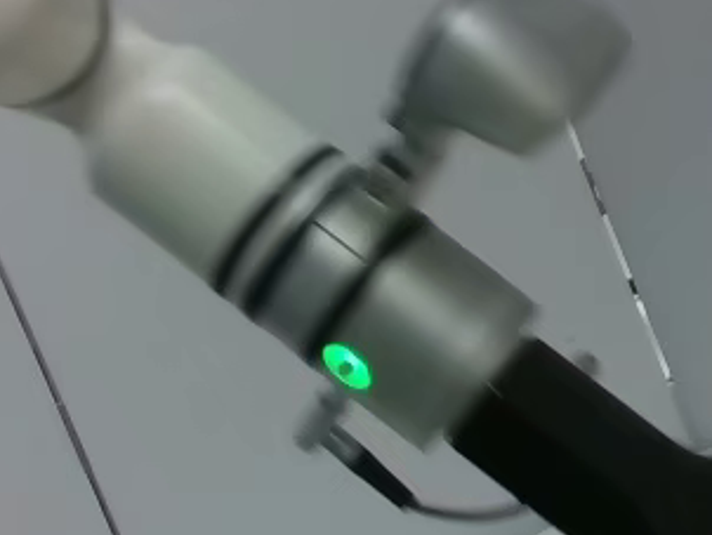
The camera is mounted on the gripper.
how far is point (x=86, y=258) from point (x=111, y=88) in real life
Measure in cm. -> 47.3 centimeters
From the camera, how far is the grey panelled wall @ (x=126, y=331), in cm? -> 91.7 centimeters
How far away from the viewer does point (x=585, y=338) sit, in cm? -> 102.0 centimeters
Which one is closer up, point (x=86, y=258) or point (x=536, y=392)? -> Point (x=536, y=392)
